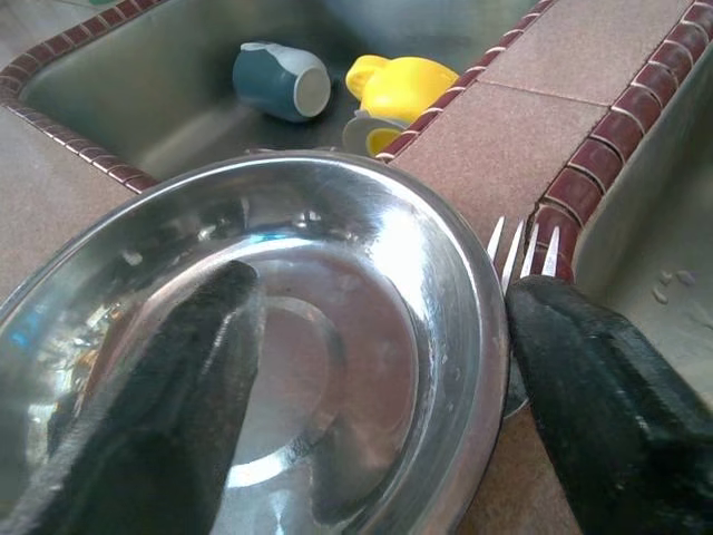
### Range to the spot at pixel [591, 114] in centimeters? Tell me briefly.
That's 18.0 centimetres.

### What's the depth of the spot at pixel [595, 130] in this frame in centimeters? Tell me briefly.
It's about 17.3 centimetres away.

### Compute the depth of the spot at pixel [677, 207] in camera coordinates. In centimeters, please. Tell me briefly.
I'd say 32.0 centimetres.

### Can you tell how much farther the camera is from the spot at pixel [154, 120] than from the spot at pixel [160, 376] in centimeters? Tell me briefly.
About 43.8 centimetres further away.

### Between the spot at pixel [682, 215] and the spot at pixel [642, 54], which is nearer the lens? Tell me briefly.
The spot at pixel [642, 54] is closest.

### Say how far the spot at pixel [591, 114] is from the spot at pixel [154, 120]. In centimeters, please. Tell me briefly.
That's roughly 46.2 centimetres.

